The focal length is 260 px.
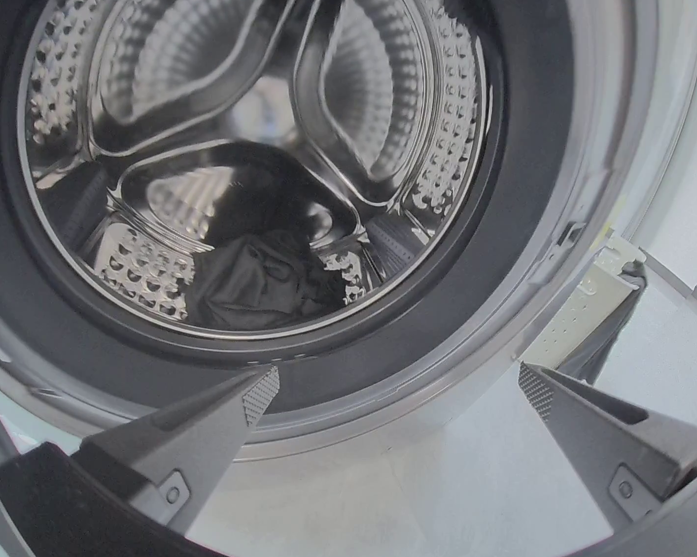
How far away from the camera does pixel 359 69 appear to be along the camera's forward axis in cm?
27.7

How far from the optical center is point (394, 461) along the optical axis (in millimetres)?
424

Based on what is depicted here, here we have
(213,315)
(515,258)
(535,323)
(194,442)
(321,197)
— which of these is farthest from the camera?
(321,197)

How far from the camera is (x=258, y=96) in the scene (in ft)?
0.85

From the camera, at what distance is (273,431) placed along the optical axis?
8.22 inches

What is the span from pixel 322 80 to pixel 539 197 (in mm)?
297

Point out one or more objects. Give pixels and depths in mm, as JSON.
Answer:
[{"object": "drum", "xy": [256, 280], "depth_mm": 335}]

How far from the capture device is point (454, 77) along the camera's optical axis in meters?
0.26

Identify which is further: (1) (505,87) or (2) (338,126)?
(2) (338,126)

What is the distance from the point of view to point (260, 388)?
9.8 cm

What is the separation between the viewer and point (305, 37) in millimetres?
223

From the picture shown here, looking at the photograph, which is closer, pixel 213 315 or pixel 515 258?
pixel 515 258

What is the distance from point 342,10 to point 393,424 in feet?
1.62

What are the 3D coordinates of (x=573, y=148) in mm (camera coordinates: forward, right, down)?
(84, 109, -61)

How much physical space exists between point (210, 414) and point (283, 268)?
0.31 m

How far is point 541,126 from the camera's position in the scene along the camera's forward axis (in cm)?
9.3

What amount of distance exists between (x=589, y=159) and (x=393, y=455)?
0.53m

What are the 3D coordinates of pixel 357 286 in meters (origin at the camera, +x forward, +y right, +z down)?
(0.415, 0.014, 0.013)
